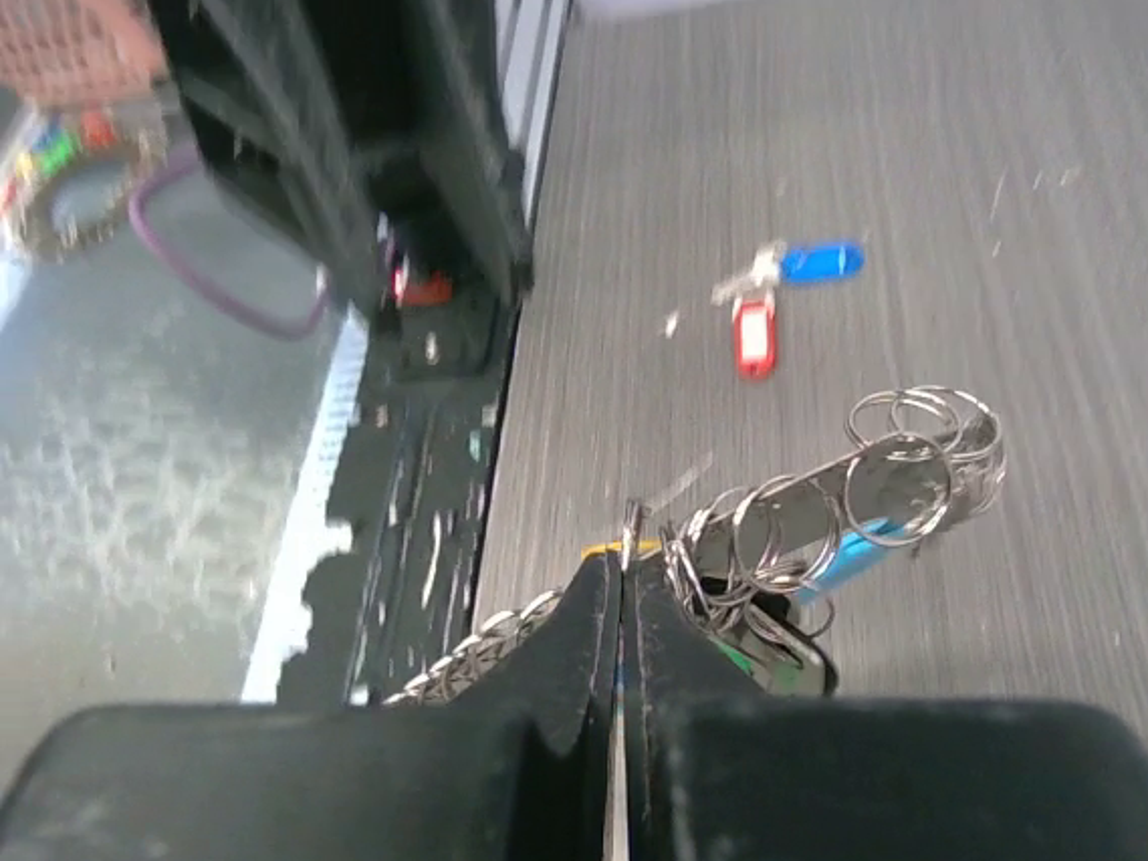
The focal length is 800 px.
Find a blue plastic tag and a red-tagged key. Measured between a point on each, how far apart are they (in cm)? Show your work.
Blue plastic tag: at (832, 261), depth ≈ 46.8 cm
Red-tagged key: at (755, 311), depth ≈ 46.1 cm
Offset in the image plane ≈ 5.6 cm
Depth offset = 46.8 − 46.1 = 0.7 cm
Total distance = √(offset in the image plane² + depth offset²) = √(5.6² + 0.7²) = 5.6 cm
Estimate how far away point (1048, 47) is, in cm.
51.0
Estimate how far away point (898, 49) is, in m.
0.544
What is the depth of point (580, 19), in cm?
67.6
